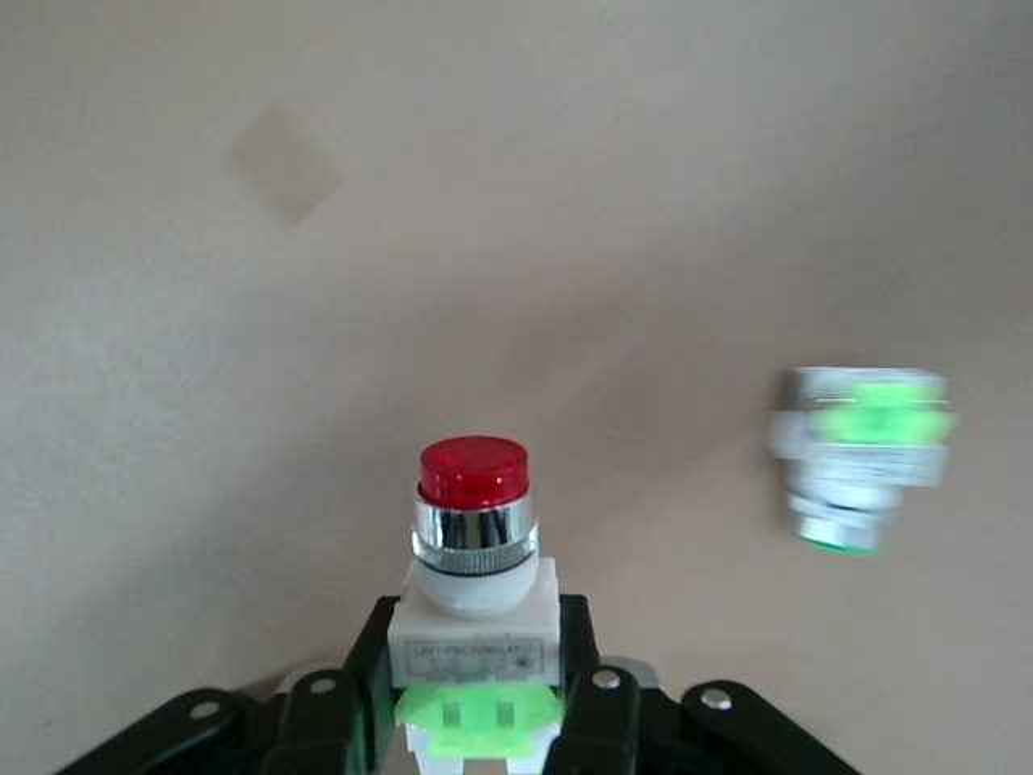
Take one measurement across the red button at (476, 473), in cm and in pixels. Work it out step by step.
True size ~ 2.3 cm
Endpoints: (422, 473), (526, 473)
Apparent size = 526 - 422 = 104 px
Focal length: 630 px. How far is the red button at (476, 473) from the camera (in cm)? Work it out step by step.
Distance = focal length * true size / apparent size = 630 * 2.3 / 104 = 13.9 cm
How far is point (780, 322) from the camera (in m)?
0.207
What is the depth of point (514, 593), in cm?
13.7
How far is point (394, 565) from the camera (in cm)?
23.3
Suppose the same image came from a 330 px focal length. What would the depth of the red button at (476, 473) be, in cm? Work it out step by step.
Distance = focal length * true size / apparent size = 330 * 2.3 / 104 = 7.3 cm
